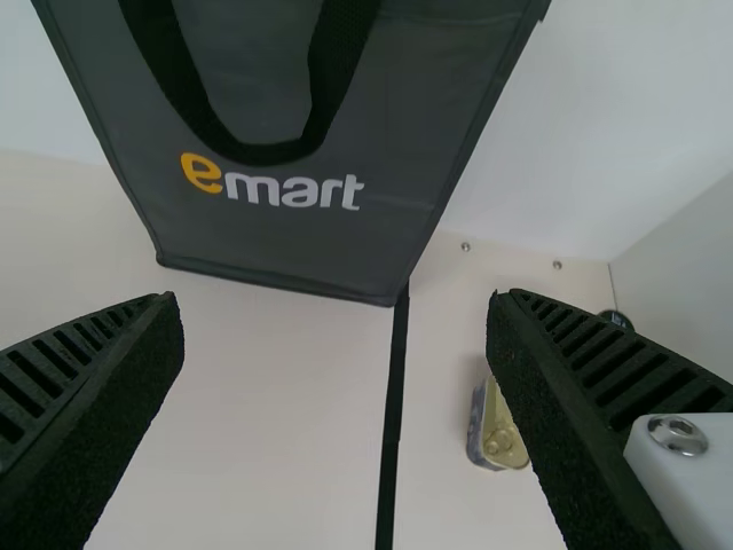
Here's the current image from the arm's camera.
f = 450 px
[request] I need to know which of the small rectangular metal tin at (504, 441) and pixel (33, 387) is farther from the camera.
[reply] the small rectangular metal tin at (504, 441)
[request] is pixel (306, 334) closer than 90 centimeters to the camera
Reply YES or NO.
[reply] YES
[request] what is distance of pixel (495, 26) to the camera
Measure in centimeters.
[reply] 24.0 centimeters
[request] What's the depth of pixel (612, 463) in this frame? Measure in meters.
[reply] 0.063 meters
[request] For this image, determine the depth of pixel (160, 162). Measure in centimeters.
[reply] 36.6 centimeters
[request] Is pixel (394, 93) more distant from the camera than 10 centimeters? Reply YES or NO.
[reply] YES
